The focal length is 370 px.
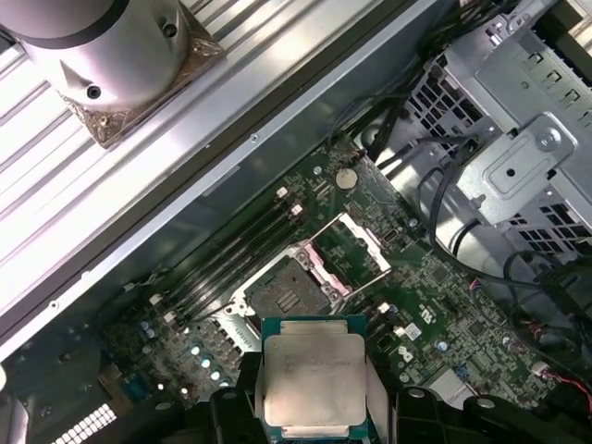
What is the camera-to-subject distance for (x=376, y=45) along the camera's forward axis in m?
0.20

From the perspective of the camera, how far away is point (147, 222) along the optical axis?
0.19 m

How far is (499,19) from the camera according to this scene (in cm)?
25.2

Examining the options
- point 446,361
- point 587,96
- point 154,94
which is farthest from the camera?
point 154,94

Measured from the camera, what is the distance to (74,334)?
0.27m

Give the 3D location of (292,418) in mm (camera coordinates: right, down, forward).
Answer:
(0, 80, 151)

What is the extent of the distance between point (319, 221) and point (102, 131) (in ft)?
0.77

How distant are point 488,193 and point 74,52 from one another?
33.5 cm

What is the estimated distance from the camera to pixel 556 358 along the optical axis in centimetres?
32.4

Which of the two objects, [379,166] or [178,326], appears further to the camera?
[379,166]

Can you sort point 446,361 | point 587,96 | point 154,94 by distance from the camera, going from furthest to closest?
point 154,94 → point 446,361 → point 587,96

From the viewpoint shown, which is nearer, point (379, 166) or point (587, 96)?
point (587, 96)

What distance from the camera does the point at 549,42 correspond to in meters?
0.27

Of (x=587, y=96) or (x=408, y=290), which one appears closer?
(x=587, y=96)

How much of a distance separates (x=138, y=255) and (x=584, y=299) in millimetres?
316

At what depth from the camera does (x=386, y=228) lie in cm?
34.0

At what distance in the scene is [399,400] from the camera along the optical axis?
0.355ft

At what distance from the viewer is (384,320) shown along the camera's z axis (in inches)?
12.66

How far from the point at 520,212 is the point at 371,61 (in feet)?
0.64

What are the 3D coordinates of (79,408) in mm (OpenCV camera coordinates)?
(-159, 135, 269)

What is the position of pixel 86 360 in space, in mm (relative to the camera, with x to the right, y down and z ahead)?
(-156, 101, 274)

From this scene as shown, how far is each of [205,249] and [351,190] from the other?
146 mm

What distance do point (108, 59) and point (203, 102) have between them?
0.10 m
